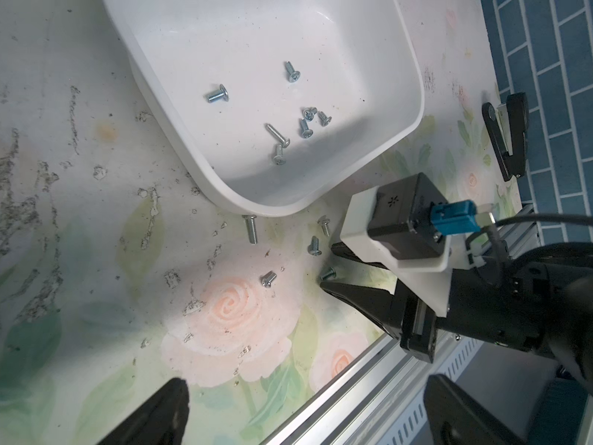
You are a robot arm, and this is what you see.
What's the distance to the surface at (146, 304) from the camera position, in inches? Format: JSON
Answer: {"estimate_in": 6.7}
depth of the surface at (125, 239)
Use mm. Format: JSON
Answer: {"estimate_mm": 170}
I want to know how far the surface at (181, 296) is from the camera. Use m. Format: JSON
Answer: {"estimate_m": 0.182}
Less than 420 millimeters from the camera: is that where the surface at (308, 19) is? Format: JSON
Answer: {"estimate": true}
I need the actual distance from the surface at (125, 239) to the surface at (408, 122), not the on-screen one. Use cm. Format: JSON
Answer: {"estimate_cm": 25.9}
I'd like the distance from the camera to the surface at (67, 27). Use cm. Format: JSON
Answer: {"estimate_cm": 16.9}
